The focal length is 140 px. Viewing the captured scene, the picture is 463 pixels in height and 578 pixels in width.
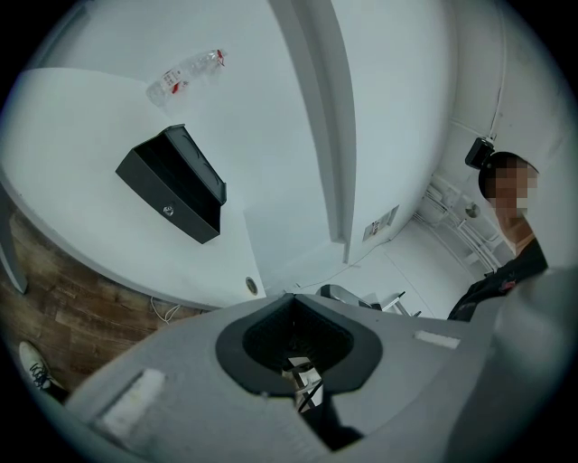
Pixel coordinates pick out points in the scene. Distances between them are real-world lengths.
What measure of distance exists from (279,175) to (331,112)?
0.446m

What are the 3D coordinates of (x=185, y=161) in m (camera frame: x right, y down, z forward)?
(-0.235, -0.155, 0.245)

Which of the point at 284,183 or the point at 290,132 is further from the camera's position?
the point at 284,183

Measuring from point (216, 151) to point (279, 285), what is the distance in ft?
5.716

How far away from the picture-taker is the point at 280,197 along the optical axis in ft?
2.765

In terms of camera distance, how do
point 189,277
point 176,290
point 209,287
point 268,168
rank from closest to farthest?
point 176,290 < point 189,277 < point 209,287 < point 268,168

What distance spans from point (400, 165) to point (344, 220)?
68.2 centimetres

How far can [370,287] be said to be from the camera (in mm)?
1747

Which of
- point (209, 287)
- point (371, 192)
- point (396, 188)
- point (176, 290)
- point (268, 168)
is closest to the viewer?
point (176, 290)

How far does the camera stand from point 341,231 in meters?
1.474

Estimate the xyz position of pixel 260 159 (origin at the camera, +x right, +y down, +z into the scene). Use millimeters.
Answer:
(-146, -350, 628)

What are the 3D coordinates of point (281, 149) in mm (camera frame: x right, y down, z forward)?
(-43, -404, 630)

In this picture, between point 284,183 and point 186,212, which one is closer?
point 186,212

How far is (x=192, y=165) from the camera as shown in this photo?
0.267 metres

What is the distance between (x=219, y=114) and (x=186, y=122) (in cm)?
13.5

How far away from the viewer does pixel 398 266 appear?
69.72 inches

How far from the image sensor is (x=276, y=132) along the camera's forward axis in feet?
1.837

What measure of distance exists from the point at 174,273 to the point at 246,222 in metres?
0.710

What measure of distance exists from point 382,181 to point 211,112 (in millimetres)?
1127

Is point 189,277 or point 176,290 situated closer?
point 176,290

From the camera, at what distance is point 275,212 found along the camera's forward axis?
0.911 metres

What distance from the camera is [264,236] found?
103.3cm

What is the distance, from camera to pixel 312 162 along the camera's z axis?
749 mm
